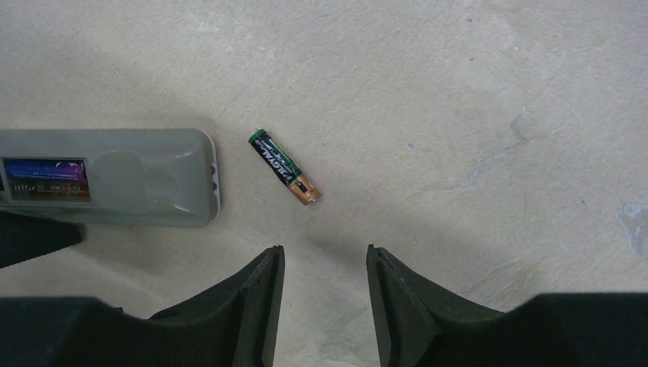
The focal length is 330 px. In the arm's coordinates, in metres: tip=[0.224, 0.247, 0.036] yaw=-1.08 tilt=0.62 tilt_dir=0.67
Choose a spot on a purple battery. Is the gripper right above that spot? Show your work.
Purple battery: pixel (48, 170)
Going straight down, the gripper lands at: (332, 229)
Offset right in the image ≈ -0.137 m
Offset up in the image ≈ 0.032 m
Image right, in the arm's axes = (cos(yaw), sin(yaw)) = (cos(-1.08), sin(-1.08)) = (0.471, -0.882)
Image up, in the arm's axes = (-sin(yaw), cos(yaw)) = (0.882, 0.471)
Move = offset right × image right + offset up × image up = -0.137 × (0.471, -0.882) + 0.032 × (0.882, 0.471) = (-0.036, 0.136) m
Goal = tip + move = (0.224, 0.247) + (-0.036, 0.136) = (0.188, 0.383) m
Length of the move = √((-0.036)² + 0.136²) = 0.141 m
Lined up (within 0.02 m)? 0.141 ≥ 0.02, so no
